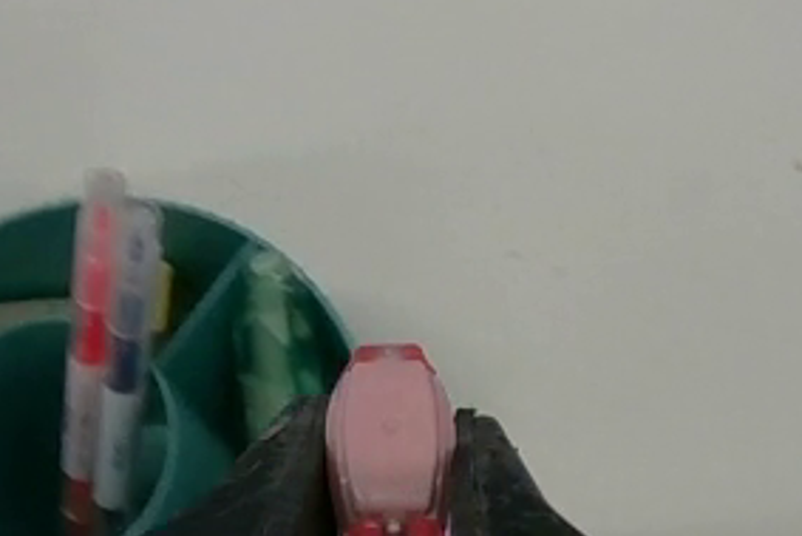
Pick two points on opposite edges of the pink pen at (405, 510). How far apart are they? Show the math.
Real size ~ 1.0 cm
Edge pixels: (338, 510), (446, 510)
Size in pixels = 446 - 338 = 108 px
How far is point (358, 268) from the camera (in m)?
0.391
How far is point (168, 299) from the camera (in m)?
0.301
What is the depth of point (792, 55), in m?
0.415
